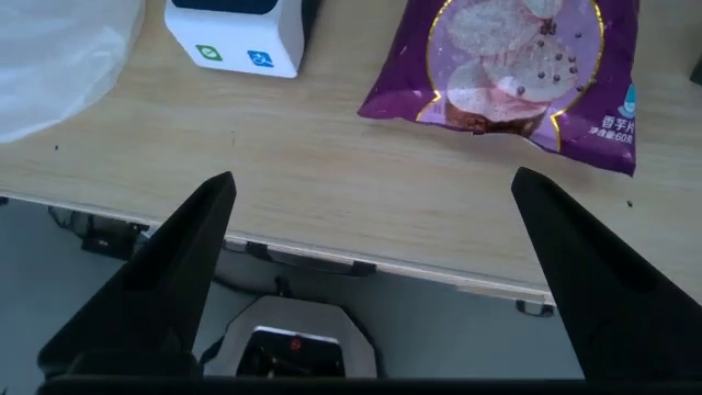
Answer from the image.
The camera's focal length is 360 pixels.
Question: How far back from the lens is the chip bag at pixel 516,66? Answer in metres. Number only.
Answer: 0.220

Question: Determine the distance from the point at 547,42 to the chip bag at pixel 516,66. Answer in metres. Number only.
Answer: 0.024

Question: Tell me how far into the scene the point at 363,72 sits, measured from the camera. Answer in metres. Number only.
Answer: 0.278

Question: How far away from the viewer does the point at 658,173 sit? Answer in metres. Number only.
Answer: 0.240

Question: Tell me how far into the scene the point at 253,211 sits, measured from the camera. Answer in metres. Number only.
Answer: 0.268

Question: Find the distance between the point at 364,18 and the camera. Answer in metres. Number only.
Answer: 0.288

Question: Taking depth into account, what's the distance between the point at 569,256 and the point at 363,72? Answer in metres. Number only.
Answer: 0.221

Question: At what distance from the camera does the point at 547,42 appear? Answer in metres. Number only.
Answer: 0.218

